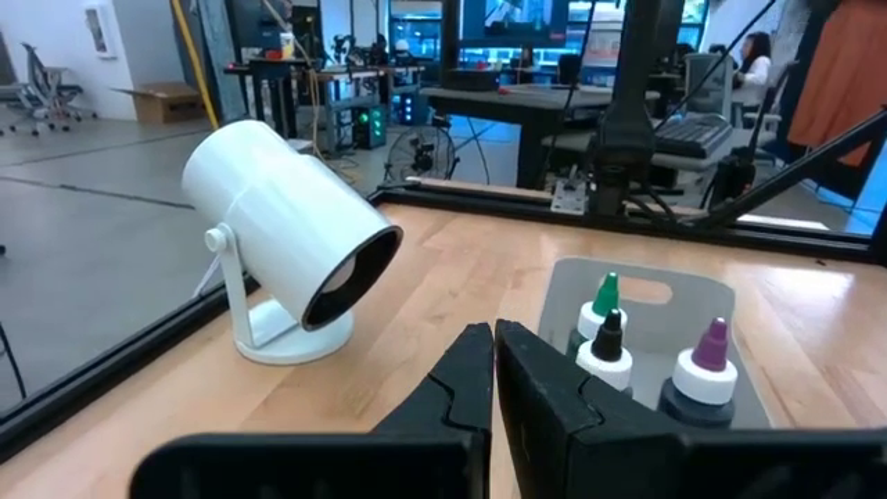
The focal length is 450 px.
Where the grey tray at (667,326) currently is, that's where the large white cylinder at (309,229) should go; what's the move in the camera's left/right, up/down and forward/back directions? right: 11.4 in, down: 3.2 in, forward: 2.6 in
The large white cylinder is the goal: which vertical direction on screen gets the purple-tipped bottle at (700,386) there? up
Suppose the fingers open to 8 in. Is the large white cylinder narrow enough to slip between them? yes
